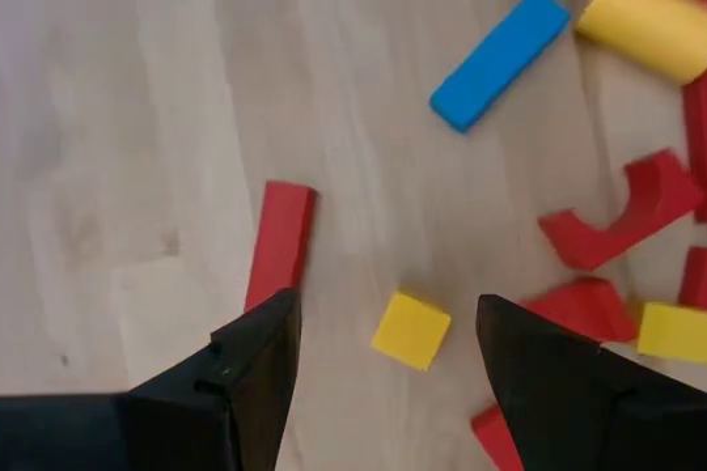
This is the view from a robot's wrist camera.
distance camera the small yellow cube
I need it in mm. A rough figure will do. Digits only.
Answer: 202
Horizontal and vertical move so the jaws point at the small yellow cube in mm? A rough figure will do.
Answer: 13 to the right, 55 down
